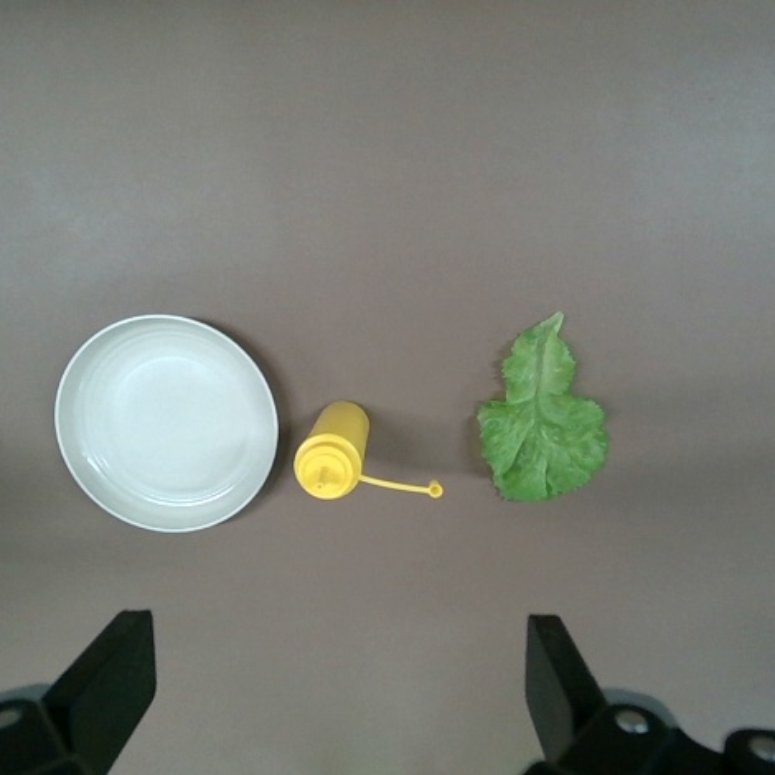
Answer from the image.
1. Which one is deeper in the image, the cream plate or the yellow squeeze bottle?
the cream plate
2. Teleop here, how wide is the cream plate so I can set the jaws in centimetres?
around 19.8 cm
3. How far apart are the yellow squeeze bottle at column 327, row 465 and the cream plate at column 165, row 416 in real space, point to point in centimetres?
around 22.1 cm
